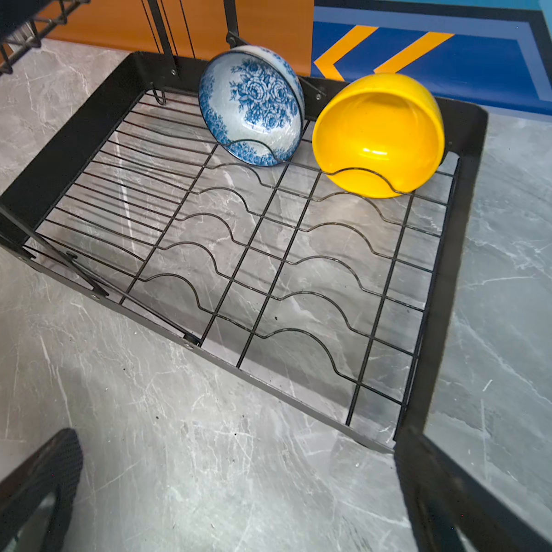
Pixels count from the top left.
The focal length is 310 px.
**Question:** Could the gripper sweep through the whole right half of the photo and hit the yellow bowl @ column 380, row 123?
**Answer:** Yes

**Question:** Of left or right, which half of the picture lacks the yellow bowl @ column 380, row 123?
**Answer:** Left

